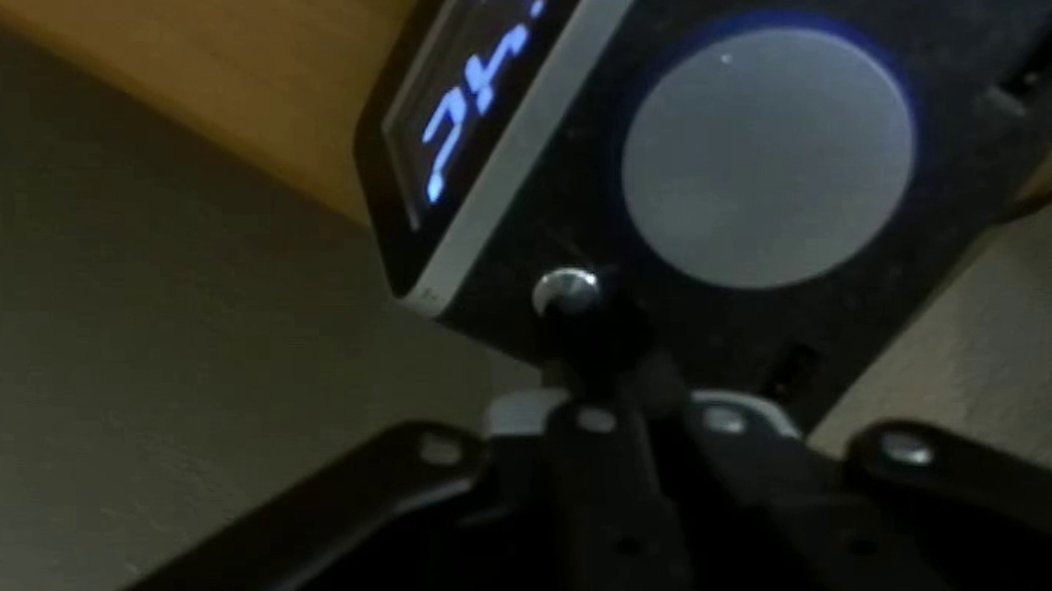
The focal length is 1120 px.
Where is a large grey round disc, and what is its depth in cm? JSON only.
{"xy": [771, 160], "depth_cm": 15.4}
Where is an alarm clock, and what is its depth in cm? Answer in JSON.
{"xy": [589, 137], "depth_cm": 15.8}
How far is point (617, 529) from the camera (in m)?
0.099
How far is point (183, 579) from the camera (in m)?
0.100
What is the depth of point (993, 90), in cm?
15.0
